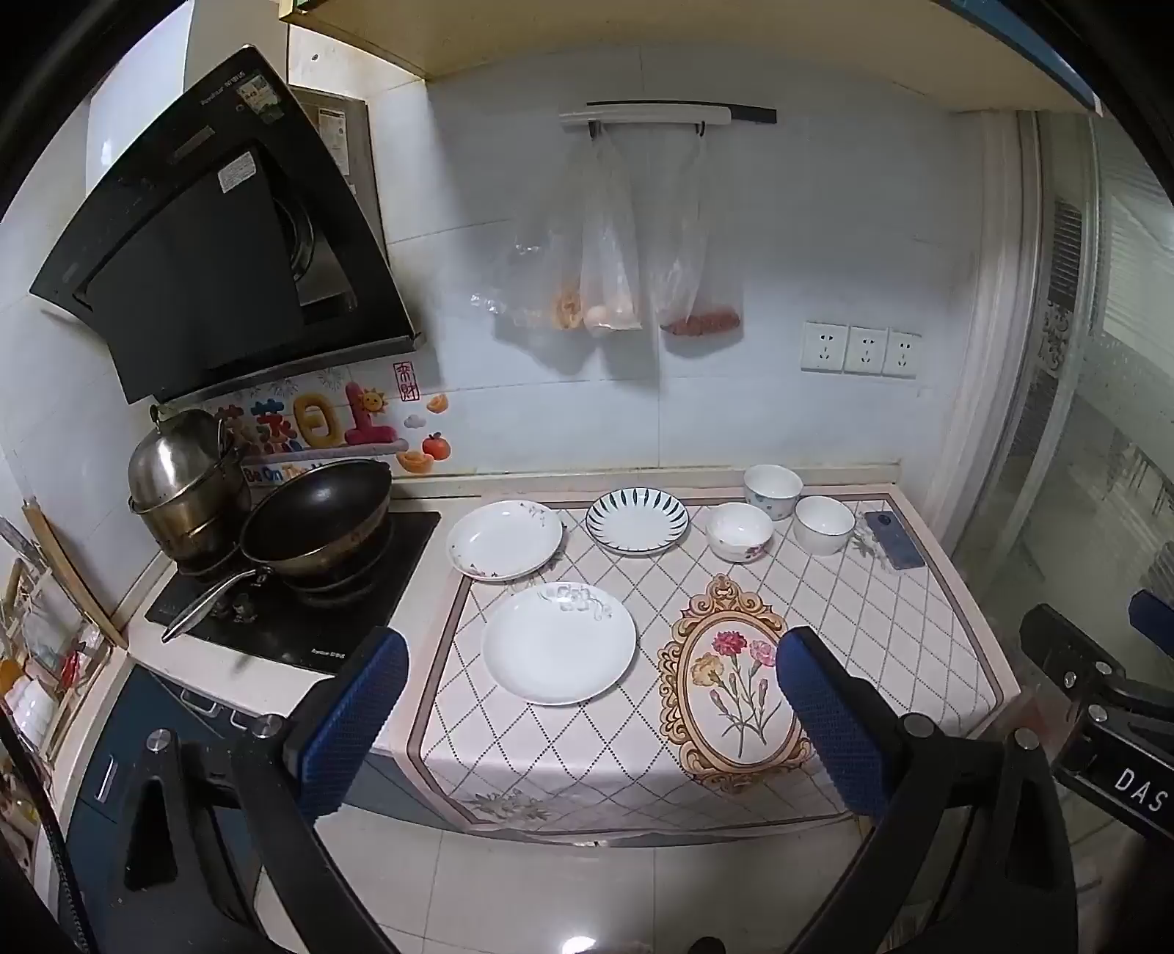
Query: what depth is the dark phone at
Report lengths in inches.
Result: 27.4
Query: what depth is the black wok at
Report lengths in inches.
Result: 30.5
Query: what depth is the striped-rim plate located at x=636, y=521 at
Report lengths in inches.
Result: 32.1
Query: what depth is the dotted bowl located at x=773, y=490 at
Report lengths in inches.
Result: 31.3
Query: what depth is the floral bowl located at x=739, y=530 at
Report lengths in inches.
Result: 28.9
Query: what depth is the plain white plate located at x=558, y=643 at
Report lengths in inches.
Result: 24.0
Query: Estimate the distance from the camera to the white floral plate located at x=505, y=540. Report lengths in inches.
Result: 31.6
